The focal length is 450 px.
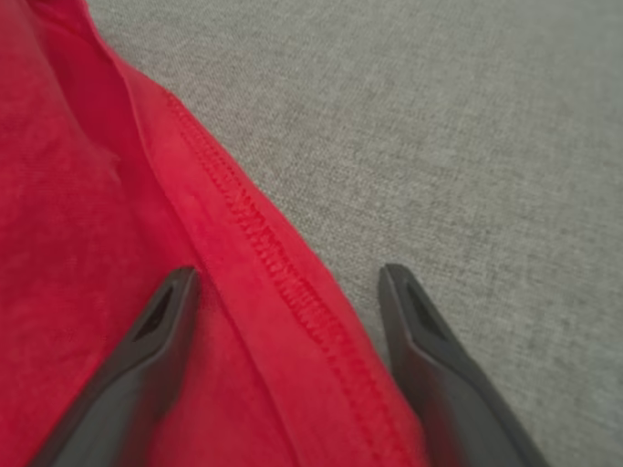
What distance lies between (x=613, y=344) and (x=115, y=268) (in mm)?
102

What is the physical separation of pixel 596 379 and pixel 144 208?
10.3 centimetres

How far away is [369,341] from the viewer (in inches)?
3.53

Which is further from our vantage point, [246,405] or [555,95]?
[555,95]

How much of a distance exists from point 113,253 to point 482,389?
74mm

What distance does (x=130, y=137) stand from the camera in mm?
116

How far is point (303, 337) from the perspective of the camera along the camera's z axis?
87 mm

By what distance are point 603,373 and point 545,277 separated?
2.2 centimetres

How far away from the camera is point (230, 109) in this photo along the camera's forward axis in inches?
5.08

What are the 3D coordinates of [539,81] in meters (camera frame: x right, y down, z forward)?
(0.068, -0.045, 0.139)

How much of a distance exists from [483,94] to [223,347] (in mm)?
103

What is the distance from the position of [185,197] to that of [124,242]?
0.018 m

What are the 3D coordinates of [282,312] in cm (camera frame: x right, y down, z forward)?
(-0.6, 1.6, 9.0)

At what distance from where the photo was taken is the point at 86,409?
0.066m

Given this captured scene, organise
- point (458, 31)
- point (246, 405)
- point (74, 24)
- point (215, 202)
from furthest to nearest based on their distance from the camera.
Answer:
point (458, 31) → point (74, 24) → point (215, 202) → point (246, 405)

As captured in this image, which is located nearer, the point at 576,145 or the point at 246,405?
the point at 246,405

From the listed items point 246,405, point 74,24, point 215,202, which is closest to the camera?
point 246,405

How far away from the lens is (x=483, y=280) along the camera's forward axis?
10.0cm

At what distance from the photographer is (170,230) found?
104 millimetres

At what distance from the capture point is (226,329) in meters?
0.092

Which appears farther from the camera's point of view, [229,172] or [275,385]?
[229,172]

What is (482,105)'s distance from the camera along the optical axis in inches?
5.19

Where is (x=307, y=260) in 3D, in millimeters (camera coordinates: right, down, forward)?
(-1, 6, 97)
